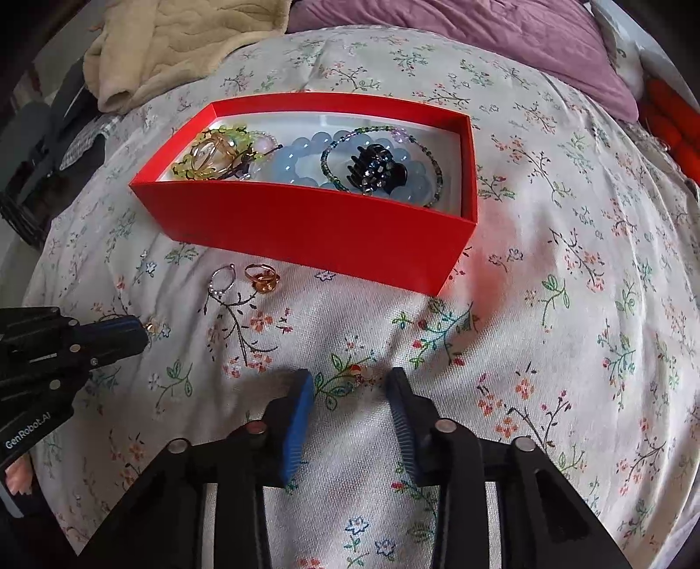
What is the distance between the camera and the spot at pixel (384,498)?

Looks like 3.7 inches.

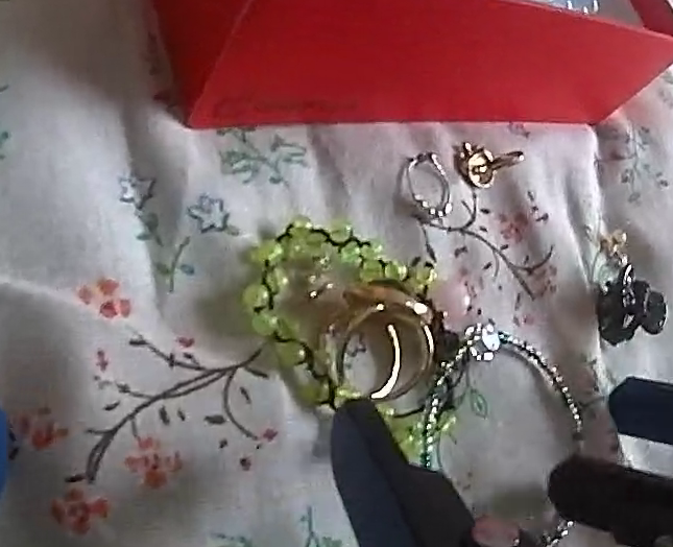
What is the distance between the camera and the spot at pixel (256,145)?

Looks like 6.4 inches.

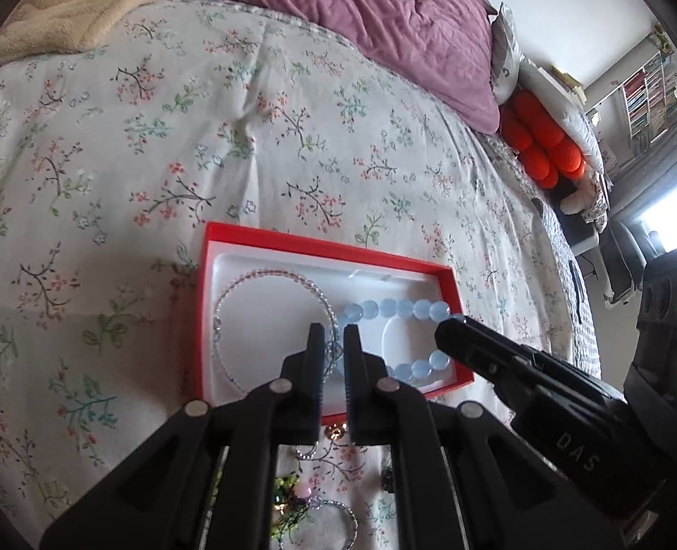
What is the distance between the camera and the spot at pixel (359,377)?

Looks like 3.3 inches.

